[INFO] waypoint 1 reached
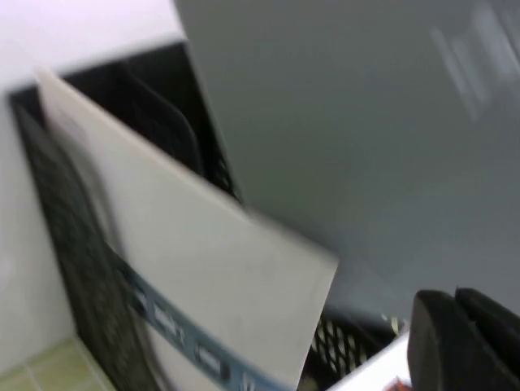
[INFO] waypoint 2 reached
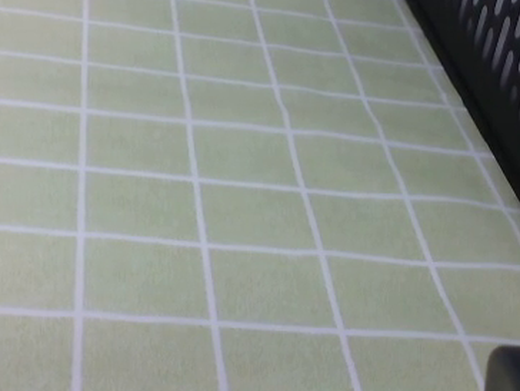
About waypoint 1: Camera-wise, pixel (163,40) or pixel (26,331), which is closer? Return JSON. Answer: {"estimate": "pixel (163,40)"}
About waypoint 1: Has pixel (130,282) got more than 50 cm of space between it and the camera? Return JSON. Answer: {"estimate": false}
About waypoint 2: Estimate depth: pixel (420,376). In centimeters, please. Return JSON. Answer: {"estimate_cm": 32.0}
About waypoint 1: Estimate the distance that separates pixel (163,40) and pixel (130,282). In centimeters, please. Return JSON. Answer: {"estimate_cm": 20.4}
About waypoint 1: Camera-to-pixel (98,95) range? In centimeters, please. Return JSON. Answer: {"estimate_cm": 39.8}
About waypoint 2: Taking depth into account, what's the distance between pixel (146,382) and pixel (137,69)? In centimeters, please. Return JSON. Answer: {"estimate_cm": 19.4}
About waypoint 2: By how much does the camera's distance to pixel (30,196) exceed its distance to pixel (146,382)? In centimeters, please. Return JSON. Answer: {"estimate_cm": 5.5}
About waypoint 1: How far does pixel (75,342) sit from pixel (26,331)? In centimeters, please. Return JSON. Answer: {"estimate_cm": 6.2}
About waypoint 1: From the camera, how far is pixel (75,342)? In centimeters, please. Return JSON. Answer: {"estimate_cm": 53.7}
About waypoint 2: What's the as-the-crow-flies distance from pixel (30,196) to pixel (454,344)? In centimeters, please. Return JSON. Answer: {"estimate_cm": 17.4}
